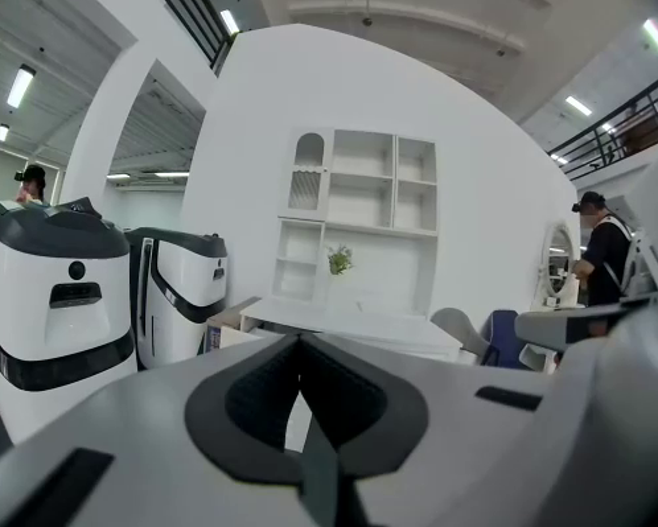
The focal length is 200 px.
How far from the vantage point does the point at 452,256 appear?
139.3 centimetres

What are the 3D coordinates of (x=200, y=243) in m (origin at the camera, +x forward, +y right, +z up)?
(0.952, -0.703, 0.098)

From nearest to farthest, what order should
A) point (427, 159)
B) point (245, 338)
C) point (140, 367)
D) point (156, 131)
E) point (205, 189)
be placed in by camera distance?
point (245, 338) → point (140, 367) → point (427, 159) → point (205, 189) → point (156, 131)

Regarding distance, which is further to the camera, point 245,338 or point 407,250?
point 407,250

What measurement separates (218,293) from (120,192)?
6137 millimetres

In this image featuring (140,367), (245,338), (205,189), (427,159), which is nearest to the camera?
(245,338)

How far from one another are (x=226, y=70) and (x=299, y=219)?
2.023 m

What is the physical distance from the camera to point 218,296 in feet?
3.831

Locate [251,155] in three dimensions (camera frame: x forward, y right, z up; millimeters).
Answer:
(1403, -617, 887)

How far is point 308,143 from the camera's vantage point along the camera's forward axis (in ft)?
3.747

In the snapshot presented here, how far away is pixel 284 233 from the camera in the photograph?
129.1 cm

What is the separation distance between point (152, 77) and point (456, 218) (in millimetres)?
2726

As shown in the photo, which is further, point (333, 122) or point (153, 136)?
point (153, 136)

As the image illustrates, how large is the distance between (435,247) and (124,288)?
1531mm

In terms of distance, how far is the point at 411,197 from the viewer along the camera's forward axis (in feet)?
4.550

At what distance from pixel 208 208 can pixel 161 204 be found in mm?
3701

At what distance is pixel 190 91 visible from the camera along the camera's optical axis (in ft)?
3.702

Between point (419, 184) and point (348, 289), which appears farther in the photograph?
point (348, 289)

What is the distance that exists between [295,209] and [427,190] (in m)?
0.892

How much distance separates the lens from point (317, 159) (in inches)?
45.07

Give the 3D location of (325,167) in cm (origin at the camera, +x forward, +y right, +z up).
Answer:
(114.2, -0.9, 59.1)

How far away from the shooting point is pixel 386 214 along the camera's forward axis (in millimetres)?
1263

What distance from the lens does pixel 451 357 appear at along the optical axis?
0.813 meters
